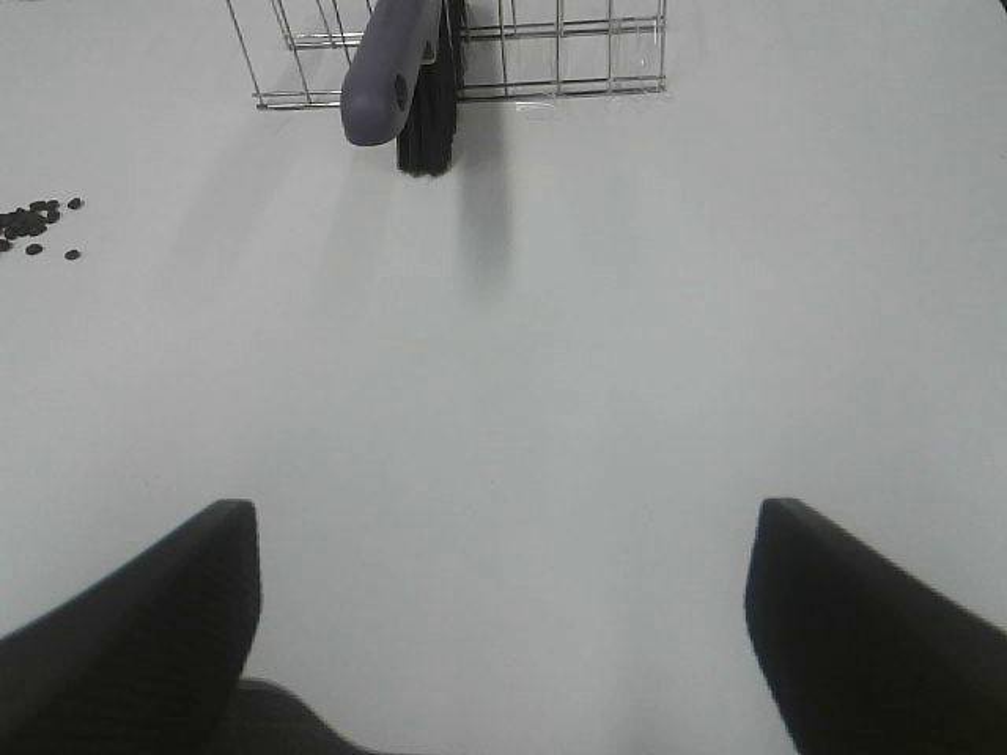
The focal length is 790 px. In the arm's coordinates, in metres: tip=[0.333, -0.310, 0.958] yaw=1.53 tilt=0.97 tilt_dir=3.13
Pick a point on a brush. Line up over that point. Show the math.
Brush: pixel (398, 73)
Spot straight below the gripper: below the picture
Offset right in the picture ≈ -0.048 m
Offset up in the picture ≈ 0.268 m
Picture right, in the arm's axes = (cos(yaw), sin(yaw)) = (cos(1.53), sin(1.53)) = (0.041, 0.999)
Picture up, in the arm's axes = (-sin(yaw), cos(yaw)) = (-0.999, 0.041)
Move = offset right × picture right + offset up × picture up = -0.048 × (0.041, 0.999) + 0.268 × (-0.999, 0.041) = (-0.270, -0.037) m
New position = tip + move = (0.333, -0.310) + (-0.270, -0.037) = (0.063, -0.347) m
Distance to move = √((-0.270)² + (-0.037)²) = 0.273 m
Lined up to begin with (within 0.02 m)? 0.273 ≥ 0.02, so no
